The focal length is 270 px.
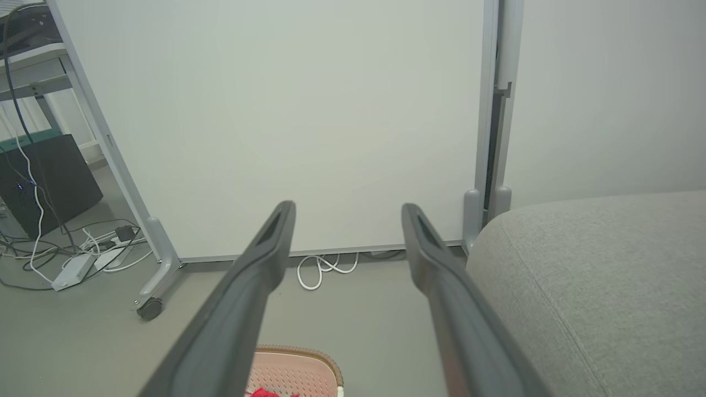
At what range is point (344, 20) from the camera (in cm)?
55.8

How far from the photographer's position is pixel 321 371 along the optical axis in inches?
17.74

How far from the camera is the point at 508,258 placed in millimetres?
355

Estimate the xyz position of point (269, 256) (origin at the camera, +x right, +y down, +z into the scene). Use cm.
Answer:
(-2.4, 1.7, 7.9)

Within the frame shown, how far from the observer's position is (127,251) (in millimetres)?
1132

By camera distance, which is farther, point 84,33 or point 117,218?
point 117,218

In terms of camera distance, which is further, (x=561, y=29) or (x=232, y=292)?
(x=561, y=29)

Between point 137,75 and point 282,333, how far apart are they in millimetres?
737

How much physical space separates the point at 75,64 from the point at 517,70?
106.4cm

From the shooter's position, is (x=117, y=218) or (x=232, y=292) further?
(x=117, y=218)

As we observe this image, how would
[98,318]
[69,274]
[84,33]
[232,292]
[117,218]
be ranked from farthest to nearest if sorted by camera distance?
[117,218] → [69,274] → [98,318] → [84,33] → [232,292]

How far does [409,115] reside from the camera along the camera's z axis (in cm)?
63.5

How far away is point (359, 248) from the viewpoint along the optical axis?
2.690ft

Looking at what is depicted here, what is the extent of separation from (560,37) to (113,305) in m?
1.424

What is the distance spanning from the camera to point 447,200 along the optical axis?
2.389 feet

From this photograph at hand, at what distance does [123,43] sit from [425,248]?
859 millimetres

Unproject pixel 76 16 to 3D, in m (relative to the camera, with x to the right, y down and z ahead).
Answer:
(-0.648, -0.431, 0.589)

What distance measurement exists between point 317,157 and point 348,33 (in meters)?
0.293

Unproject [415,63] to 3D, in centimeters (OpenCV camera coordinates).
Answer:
(14.4, -29.6, 58.4)

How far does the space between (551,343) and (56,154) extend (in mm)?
2274

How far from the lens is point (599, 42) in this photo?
52.9 centimetres

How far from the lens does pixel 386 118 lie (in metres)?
0.642

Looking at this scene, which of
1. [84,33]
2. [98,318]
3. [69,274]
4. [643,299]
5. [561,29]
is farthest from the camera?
[69,274]
